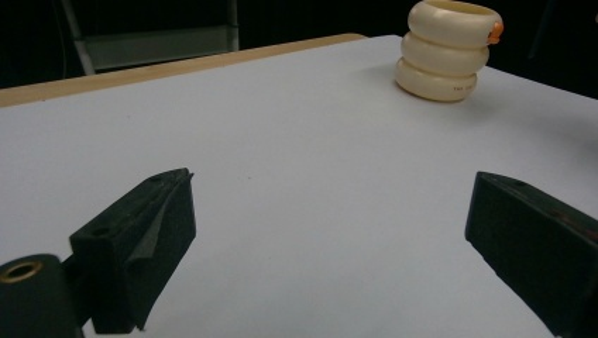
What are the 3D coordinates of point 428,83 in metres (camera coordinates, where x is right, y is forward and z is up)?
(0.153, 0.364, 0.102)

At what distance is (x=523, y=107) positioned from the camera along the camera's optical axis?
395 millimetres

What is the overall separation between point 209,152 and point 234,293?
13.3 centimetres

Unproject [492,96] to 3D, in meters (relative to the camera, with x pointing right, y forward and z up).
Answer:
(0.263, 0.412, 0.099)

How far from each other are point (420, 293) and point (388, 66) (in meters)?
0.377

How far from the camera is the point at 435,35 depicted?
335 mm

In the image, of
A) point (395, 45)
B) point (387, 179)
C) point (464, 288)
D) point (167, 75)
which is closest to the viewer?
point (464, 288)

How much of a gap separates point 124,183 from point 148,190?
0.562ft

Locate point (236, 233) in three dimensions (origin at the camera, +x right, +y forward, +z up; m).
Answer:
(-0.041, 0.197, -0.041)

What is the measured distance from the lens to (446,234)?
0.695 feet

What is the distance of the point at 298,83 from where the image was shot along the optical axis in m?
0.390

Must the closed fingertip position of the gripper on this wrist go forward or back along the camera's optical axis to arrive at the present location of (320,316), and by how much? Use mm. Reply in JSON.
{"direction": "forward", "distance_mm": 46}

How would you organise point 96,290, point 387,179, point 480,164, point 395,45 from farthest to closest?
point 395,45, point 480,164, point 387,179, point 96,290

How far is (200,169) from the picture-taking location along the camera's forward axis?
243 millimetres

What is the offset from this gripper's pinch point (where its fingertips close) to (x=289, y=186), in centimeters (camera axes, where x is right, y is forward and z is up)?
(-1.7, 12.3, -0.6)

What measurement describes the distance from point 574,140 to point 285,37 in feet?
5.051

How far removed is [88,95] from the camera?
1.053 ft

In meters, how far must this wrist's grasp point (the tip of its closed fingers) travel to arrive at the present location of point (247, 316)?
0.087

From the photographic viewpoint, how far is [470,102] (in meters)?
0.392

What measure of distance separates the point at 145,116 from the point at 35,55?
147.1cm

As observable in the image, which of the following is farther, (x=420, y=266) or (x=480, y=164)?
(x=480, y=164)

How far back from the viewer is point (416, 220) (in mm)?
221

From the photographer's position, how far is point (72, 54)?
1354mm

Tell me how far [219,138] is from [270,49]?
1.022 ft

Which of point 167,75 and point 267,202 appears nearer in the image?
point 267,202

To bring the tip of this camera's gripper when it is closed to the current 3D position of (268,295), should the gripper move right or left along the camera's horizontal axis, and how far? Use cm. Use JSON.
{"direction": "left", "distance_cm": 2.6}

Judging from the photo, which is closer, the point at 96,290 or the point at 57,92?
the point at 96,290
